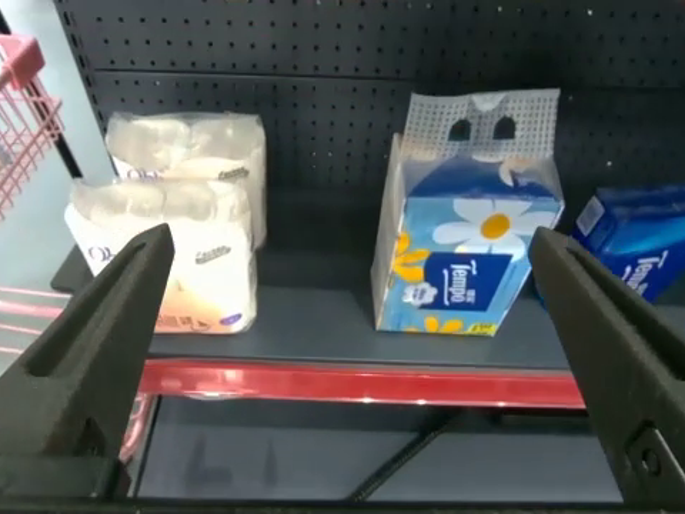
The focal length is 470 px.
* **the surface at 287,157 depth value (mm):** 637
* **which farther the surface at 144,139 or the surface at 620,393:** surface at 144,139
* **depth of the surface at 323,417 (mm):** 851
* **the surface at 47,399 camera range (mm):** 69
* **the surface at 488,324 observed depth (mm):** 510
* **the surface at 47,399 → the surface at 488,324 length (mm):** 488
